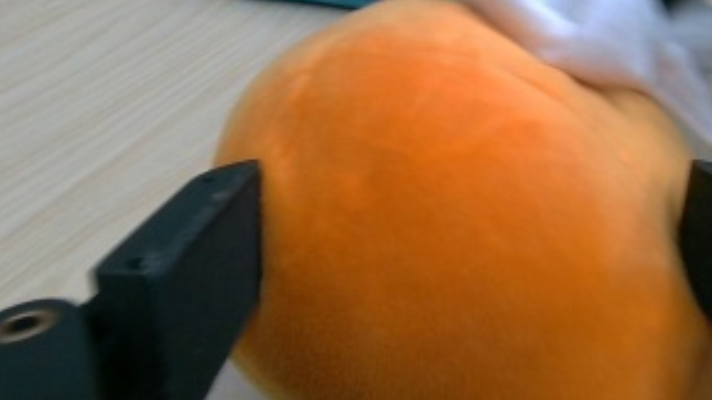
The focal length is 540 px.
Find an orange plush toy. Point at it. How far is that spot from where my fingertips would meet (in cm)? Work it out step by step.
Where the fingertips would meet: pixel (469, 190), depth ≈ 11.4 cm
Orange plush toy: pixel (477, 320), depth ≈ 8.4 cm
Forward = object depth - fingertip depth = 8.4 - 11.4 = -3.0 cm
Right of the fingertips ≈ -0.1 cm
Down from the fingertips ≈ 1.9 cm
Straight-line distance = √(forward² + right² + down²) = √((-3.0)² + (-0.1)² + 1.9²) = 3.6 cm
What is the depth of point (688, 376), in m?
0.09
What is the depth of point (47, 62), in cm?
26.4
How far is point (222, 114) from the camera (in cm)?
24.4
